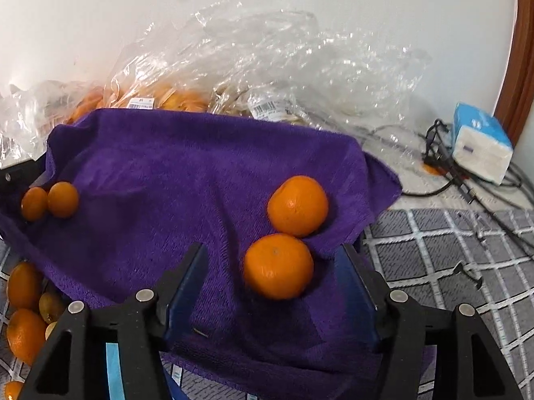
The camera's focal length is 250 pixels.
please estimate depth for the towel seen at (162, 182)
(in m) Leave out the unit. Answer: 0.213
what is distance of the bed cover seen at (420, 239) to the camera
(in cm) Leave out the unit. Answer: 17.4
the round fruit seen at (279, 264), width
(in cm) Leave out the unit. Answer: 3.9
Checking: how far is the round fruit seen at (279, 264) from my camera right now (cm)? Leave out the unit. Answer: 12.7
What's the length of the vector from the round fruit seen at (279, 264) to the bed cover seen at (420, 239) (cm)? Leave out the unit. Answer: 12.5
